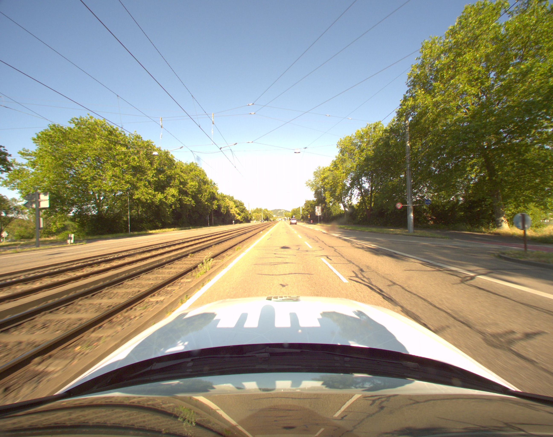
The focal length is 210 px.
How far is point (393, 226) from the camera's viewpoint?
31.9 meters

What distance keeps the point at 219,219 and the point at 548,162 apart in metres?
74.4

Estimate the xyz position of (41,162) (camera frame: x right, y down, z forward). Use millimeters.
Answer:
(-27883, -6374, 24202)

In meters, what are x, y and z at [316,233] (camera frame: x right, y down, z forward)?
(3.86, 1.70, 22.00)

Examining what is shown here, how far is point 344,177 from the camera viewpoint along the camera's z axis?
3814 cm

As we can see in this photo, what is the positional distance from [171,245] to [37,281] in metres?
7.82

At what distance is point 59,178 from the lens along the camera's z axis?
29.6 m

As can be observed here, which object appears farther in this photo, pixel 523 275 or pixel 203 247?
pixel 203 247

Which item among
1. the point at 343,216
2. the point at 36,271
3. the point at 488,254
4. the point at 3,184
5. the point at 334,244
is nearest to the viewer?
the point at 36,271

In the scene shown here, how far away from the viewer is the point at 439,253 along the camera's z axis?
8.59 meters

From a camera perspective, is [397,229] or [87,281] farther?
[397,229]

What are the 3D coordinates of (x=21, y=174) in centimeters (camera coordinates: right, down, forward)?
(-3562, -584, 2846)

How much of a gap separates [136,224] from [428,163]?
153 ft

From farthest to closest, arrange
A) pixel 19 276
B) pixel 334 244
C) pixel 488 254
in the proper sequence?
pixel 334 244
pixel 488 254
pixel 19 276

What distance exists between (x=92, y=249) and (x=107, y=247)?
3.07 ft

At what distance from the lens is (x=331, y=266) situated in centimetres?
665

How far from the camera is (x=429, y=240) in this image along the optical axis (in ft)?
47.4

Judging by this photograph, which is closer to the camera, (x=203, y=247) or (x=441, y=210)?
(x=203, y=247)

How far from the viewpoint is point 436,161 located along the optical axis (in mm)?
22024

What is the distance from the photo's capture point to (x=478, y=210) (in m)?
22.4

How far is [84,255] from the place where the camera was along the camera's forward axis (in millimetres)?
10819

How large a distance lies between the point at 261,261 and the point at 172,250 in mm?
6322

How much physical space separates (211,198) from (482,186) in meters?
64.1
